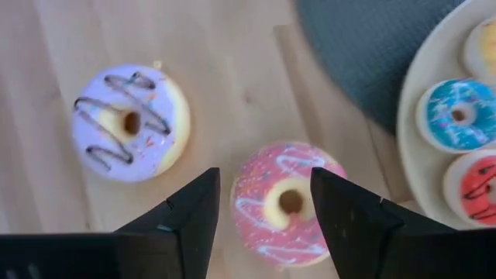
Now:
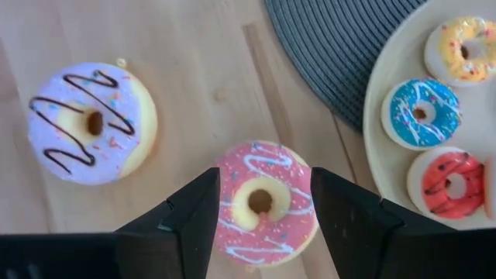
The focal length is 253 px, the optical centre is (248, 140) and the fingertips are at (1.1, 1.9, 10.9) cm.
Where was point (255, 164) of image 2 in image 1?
[288, 164]
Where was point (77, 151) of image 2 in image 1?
[117, 149]
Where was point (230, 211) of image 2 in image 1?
[262, 210]
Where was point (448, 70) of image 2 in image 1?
[490, 69]
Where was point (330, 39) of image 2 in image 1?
[364, 39]
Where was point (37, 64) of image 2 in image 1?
[79, 66]
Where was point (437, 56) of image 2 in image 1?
[478, 54]
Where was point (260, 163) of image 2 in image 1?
[293, 163]
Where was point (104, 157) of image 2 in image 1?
[141, 155]
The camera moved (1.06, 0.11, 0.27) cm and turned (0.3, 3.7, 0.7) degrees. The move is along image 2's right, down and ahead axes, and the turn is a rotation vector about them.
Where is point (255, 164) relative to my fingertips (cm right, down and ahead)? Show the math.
Match in image 1: (288, 164)
Lens distortion: small
Corrected for the turn = (288, 164) rotated by (-0.3, -3.7, -0.7) degrees = (272, 165)
Parallax in x = 272 - 255 = 17 px
Pixels from centre = 272 - 248 = 24 px
Depth = (focal length × move right - pixels from centre × move ahead) / parallax = (253 × 1.06 - 24 × 0.27) / 17 = (268.18 - 6.48) / 17 = 261.7 / 17 = 15.4 cm
Right of the camera = (x - centre x) × depth / focal length = (255 - 248) × 15.4 / 253 = 0.4 cm
Down from the camera = (y - centre y) × depth / focal length = (164 - 140) × 15.4 / 253 = 1.5 cm
From the fingertips = (right, down, depth) - fingertips = (0.4, 1.5, 15.4) - (1.1, 1.9, 10.9) = (-0.7, -0.4, 4.5) cm
Between the fingers? no
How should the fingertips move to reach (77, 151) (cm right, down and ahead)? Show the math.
Match in image 1: (117, 149)
Lens distortion: small
Corrected for the turn = (117, 149) rotated by (-0.3, -3.7, -0.7) degrees = (96, 152)
Parallax in x = 96 - 77 = 19 px
Pixels from centre = 96 - 248 = -152 px
Depth = (focal length × move right - pixels from centre × move ahead) / parallax = (253 × 1.06 - (-152) × 0.27) / 19 = (268.18 - (-41.04)) / 19 = 309.22 / 19 = 16.3 cm
Right of the camera = (x - centre x) × depth / focal length = (77 - 248) × 16.3 / 253 = -11.0 cm
Down from the camera = (y - centre y) × depth / focal length = (151 - 140) × 16.3 / 253 = 0.7 cm
From the fingertips = (right, down, depth) - fingertips = (-11.0, 0.7, 16.3) - (1.1, 1.9, 10.9) = (-12.1, -1.2, 5.4) cm
Between the fingers? no
